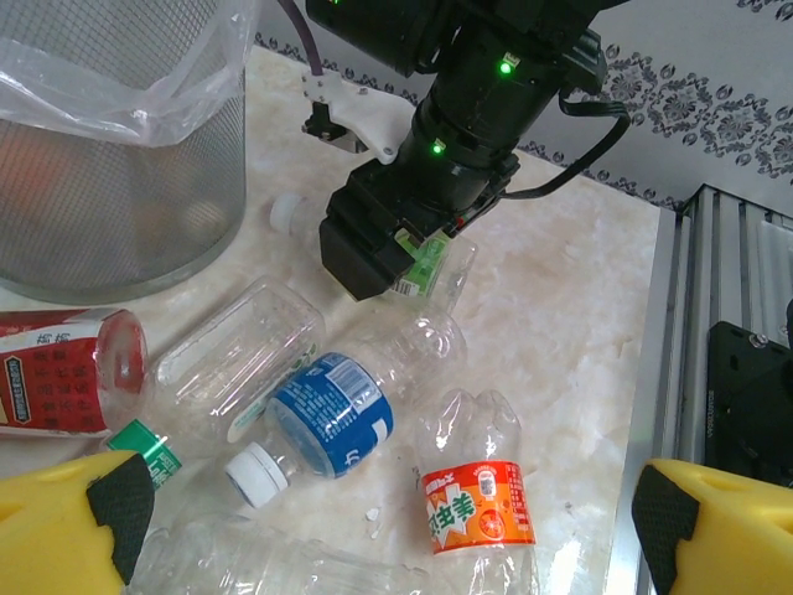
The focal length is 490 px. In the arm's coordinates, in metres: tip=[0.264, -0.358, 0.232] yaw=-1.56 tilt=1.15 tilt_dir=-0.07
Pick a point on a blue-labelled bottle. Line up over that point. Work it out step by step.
Blue-labelled bottle: pixel (327, 415)
Where the gripper would land: below the image
Offset right in the image: about -0.009 m
Offset up in the image: about 0.085 m
Image right, in the arm's axes = (cos(yaw), sin(yaw)) = (cos(-1.56), sin(-1.56)) = (0.011, -1.000)
Image up, in the arm's axes = (-sin(yaw), cos(yaw)) = (1.000, 0.011)
Move = offset right * image right + offset up * image up = -0.009 * (0.011, -1.000) + 0.085 * (1.000, 0.011) = (0.085, 0.010) m
Target = tip + move = (0.264, -0.358) + (0.085, 0.010) = (0.349, -0.348) m
Distance to move = sqrt(0.085^2 + 0.010^2) = 0.086 m
Lined up before moving (within 0.02 m)? 0.086 >= 0.02, so no
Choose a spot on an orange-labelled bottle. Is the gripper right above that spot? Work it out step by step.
Orange-labelled bottle: pixel (476, 502)
Where the gripper would land: below the image
Offset right in the image: about 0.072 m
Offset up in the image: about 0.046 m
Image right, in the arm's axes = (cos(yaw), sin(yaw)) = (cos(-1.56), sin(-1.56)) = (0.011, -1.000)
Image up, in the arm's axes = (-sin(yaw), cos(yaw)) = (1.000, 0.011)
Move = offset right * image right + offset up * image up = 0.072 * (0.011, -1.000) + 0.046 * (1.000, 0.011) = (0.047, -0.071) m
Target = tip + move = (0.264, -0.358) + (0.047, -0.071) = (0.311, -0.429) m
Distance to move = sqrt(0.047^2 + (-0.071)^2) = 0.085 m
Lined up (within 0.02 m)? 0.085 >= 0.02, so no
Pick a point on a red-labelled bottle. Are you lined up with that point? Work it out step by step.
Red-labelled bottle: pixel (56, 371)
Where the gripper would land: below the image
Offset right in the image: about -0.149 m
Offset up in the image: about 0.095 m
Image right, in the arm's axes = (cos(yaw), sin(yaw)) = (cos(-1.56), sin(-1.56)) = (0.011, -1.000)
Image up, in the arm's axes = (-sin(yaw), cos(yaw)) = (1.000, 0.011)
Move = offset right * image right + offset up * image up = -0.149 * (0.011, -1.000) + 0.095 * (1.000, 0.011) = (0.093, 0.150) m
Target = tip + move = (0.264, -0.358) + (0.093, 0.150) = (0.357, -0.208) m
Distance to move = sqrt(0.093^2 + 0.150^2) = 0.176 m
Lined up (within 0.02 m)? 0.176 >= 0.02, so no
